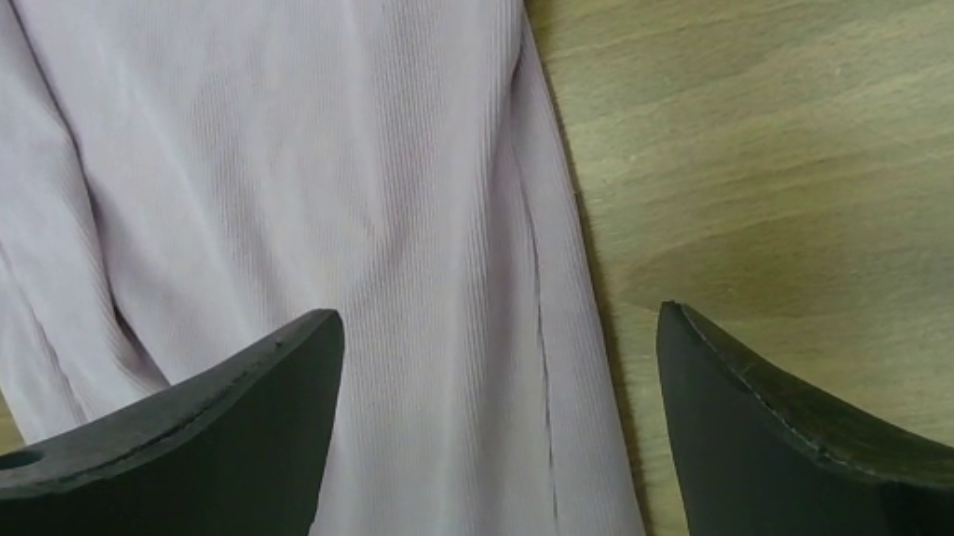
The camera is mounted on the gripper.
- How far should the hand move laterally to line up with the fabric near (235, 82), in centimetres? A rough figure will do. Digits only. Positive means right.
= -10
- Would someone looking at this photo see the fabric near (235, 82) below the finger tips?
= no
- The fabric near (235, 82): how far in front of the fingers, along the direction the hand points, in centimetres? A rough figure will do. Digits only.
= 14
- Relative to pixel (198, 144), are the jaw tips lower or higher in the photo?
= lower
